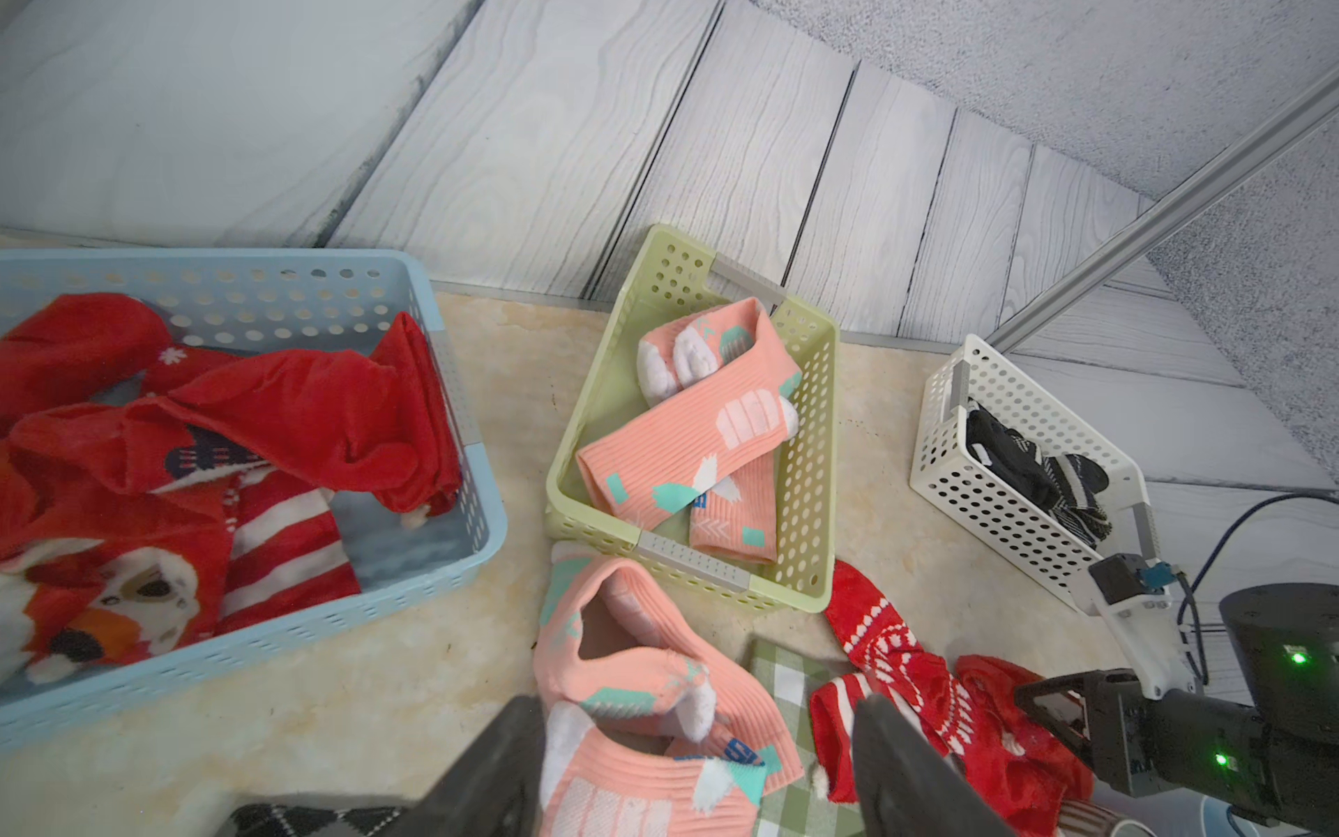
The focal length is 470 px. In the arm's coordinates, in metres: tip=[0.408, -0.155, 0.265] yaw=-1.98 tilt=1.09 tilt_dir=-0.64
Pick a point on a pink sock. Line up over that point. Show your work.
Pink sock: pixel (630, 790)
Where the gripper would land: (523, 747)
Error right in the picture: about 0.049 m
Error up in the picture: about -0.019 m
Picture right, in the arm's axes = (cos(yaw), sin(yaw)) = (cos(-1.98), sin(-1.98)) = (-0.398, -0.917)
Picture up, in the arm's axes = (-sin(yaw), cos(yaw)) = (0.917, -0.398)
Move = error right * picture right + error up * picture up = 0.049 * (-0.398, -0.917) + (-0.019) * (0.917, -0.398) = (-0.037, -0.037) m
Goal = tip + move = (0.408, -0.155) + (-0.037, -0.037) = (0.371, -0.192) m
Length of the move = sqrt((-0.037)^2 + (-0.037)^2) = 0.052 m
Lined up before the move (within 0.02 m)? 0.052 >= 0.02, so no
